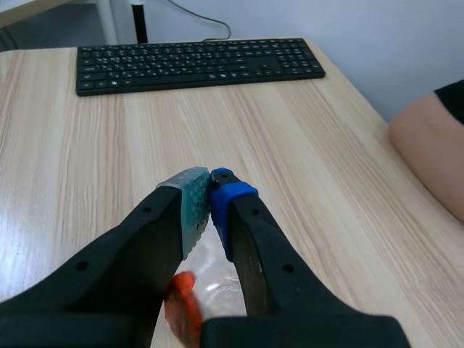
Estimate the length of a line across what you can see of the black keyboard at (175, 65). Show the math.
Physical size ≈ 40.4 cm
Endpoints: (76, 71), (315, 58)
Size in the image = √((315 - 76)² + (71 - 58)²) = 239 px
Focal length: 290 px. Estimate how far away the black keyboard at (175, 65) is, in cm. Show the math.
Depth = focal length × physical size / size in the image = 290 × 40.4 / 239 = 49.0 cm
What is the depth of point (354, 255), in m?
0.301
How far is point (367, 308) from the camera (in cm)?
26.7
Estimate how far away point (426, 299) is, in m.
0.279
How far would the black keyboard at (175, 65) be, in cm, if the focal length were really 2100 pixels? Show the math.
Depth = focal length × physical size / size in the image = 2100 × 40.4 / 239 = 355.0 cm
